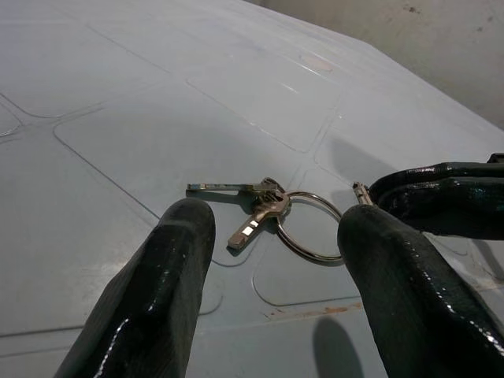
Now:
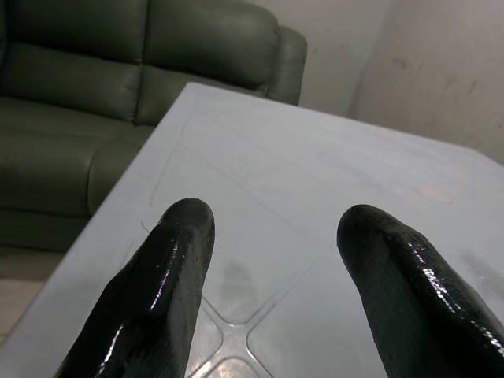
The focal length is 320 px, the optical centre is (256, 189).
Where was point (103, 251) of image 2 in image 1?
out of view
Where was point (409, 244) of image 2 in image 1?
on the gripper
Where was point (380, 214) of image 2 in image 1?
on the gripper
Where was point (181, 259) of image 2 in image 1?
on the gripper
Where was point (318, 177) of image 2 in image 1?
[193, 34]
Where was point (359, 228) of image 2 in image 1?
on the gripper
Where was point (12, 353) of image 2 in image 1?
out of view
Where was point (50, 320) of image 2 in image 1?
out of view
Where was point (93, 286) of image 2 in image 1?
out of view
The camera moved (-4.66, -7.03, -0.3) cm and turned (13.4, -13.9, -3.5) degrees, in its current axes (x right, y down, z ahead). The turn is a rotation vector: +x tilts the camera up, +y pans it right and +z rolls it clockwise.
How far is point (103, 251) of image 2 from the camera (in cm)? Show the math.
In image 1: out of view, so can't triangulate
Depth by eye ≈ 18.7 cm
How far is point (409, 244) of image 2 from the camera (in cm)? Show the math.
In image 1: it moves with the camera, so can't triangulate
Depth by eye ≈ 7.2 cm
